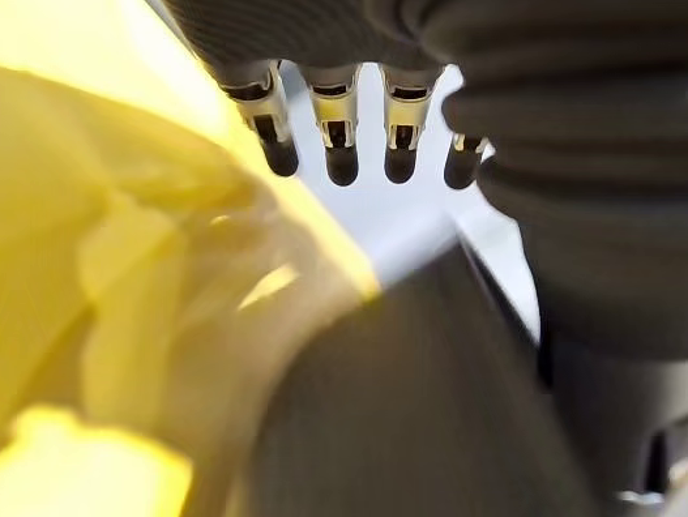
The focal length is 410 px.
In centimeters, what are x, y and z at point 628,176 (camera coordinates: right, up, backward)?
(3.5, 1.0, -5.0)

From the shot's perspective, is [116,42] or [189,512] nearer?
[189,512]

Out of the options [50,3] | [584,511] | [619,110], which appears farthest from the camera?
[50,3]

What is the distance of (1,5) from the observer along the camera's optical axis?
0.476 ft

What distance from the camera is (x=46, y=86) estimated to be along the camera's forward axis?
0.146 m

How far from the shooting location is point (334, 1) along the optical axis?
0.236ft

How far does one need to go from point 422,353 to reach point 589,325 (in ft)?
0.133

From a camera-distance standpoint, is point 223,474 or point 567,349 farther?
point 223,474

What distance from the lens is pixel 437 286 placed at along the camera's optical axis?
0.353 ft

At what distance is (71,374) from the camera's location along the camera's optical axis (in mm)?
110

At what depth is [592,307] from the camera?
0.200 ft

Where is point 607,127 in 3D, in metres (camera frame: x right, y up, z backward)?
(0.030, 0.015, -0.047)

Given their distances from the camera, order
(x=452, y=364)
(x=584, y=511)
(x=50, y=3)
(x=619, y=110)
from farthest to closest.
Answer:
(x=50, y=3) → (x=452, y=364) → (x=584, y=511) → (x=619, y=110)

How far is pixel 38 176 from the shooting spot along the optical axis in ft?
0.441

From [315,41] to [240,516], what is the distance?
105mm

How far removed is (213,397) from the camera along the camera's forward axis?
115 mm

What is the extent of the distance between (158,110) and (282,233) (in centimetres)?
6.9

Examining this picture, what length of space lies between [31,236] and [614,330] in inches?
5.88

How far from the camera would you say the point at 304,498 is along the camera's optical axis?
87 mm

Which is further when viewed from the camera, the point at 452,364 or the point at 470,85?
the point at 452,364

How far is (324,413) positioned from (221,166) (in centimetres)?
11.9

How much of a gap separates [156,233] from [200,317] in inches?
1.52

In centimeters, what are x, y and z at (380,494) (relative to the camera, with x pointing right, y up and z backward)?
(0.7, -4.7, -8.0)
